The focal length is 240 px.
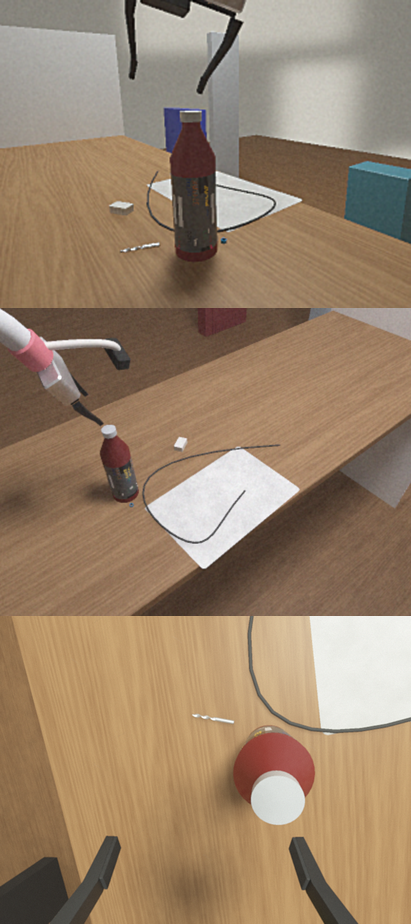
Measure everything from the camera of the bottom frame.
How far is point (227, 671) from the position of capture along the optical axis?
0.330m

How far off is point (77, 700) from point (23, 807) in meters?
1.591

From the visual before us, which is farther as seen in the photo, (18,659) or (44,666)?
(18,659)

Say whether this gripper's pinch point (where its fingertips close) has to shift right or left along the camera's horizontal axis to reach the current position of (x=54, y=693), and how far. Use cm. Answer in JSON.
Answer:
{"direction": "left", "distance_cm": 24.3}

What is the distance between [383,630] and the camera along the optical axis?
11.15 inches

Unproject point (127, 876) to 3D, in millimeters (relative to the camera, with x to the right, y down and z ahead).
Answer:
(-143, 193, 448)

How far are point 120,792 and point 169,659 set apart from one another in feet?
0.733

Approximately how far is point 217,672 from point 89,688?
0.203 metres

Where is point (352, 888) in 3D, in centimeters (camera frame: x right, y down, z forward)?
(21.6, 17.3, 36.0)

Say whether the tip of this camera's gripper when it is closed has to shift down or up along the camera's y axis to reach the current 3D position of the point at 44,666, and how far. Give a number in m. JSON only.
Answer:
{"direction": "up", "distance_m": 0.199}

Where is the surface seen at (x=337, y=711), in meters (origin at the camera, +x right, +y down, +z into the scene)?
(0.168, -0.075, 0.312)

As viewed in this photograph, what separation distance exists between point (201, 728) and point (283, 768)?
0.211m

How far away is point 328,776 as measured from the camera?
33.3 centimetres

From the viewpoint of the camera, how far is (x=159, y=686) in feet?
1.166

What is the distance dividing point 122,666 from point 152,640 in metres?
0.060

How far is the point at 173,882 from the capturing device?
42.8 cm

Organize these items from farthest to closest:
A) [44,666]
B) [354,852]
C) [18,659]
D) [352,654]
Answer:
1. [18,659]
2. [44,666]
3. [354,852]
4. [352,654]

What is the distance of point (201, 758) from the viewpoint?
14.42 inches

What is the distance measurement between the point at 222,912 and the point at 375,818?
28.1 cm

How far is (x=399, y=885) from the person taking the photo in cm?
34.5

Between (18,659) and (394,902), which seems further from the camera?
(18,659)

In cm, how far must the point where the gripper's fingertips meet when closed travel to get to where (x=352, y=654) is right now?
30.4

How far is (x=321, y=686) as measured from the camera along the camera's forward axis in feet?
1.016

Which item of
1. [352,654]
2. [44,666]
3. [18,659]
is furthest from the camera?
[18,659]

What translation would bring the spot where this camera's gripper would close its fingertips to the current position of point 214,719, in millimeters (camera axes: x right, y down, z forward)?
(13, -106, 225)

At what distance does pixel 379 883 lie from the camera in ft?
1.150
